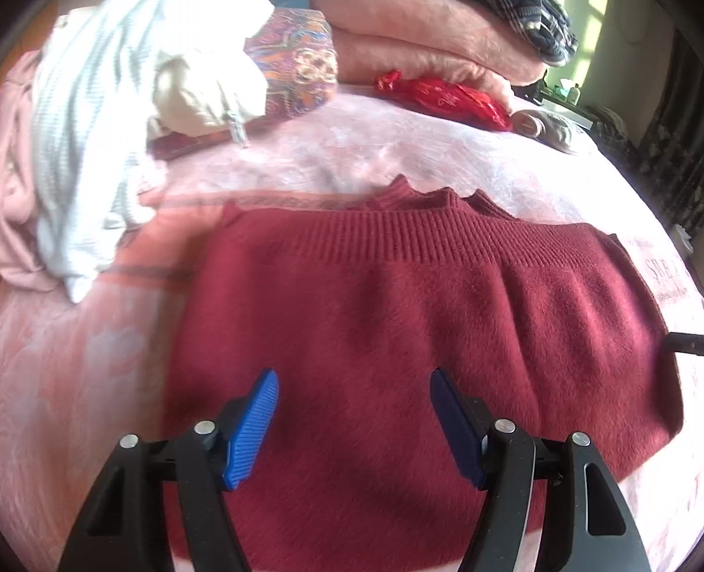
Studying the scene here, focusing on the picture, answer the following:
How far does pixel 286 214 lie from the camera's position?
234mm

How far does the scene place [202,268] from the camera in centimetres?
17.7

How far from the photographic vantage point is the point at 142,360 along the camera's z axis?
178 mm

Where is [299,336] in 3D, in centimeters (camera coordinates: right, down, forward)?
(-3.2, 3.1, 16.8)

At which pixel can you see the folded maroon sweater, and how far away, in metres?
(400, 329), 0.171 metres

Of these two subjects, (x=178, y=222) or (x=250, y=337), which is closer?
(x=250, y=337)

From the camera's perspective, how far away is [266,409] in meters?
0.100

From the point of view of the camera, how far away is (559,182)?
355 millimetres

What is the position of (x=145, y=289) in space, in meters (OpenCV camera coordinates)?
(-0.199, 0.001, 0.218)

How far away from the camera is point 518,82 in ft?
1.550

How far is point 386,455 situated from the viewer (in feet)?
0.425

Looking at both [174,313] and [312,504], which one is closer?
[312,504]

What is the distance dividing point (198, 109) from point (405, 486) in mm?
364

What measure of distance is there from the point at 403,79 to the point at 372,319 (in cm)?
58.2

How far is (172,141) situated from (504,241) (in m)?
0.413

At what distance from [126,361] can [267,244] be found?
0.163 metres

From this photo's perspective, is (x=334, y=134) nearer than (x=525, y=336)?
No

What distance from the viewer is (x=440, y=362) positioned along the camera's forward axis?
16.1 centimetres
